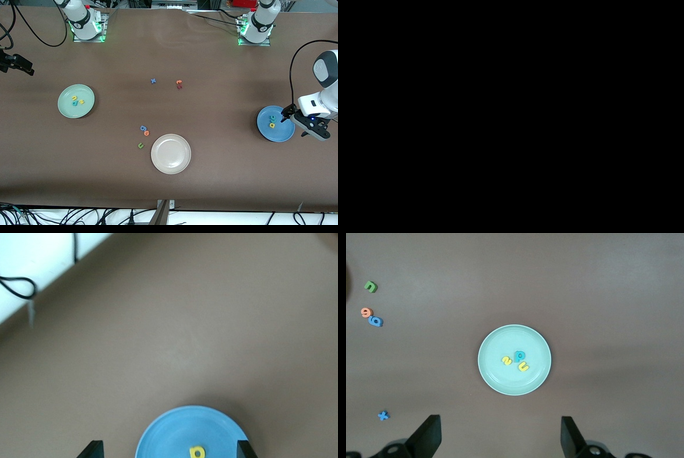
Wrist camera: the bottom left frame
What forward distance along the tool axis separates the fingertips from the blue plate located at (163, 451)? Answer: 21.4 centimetres.
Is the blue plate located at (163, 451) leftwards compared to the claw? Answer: Yes.
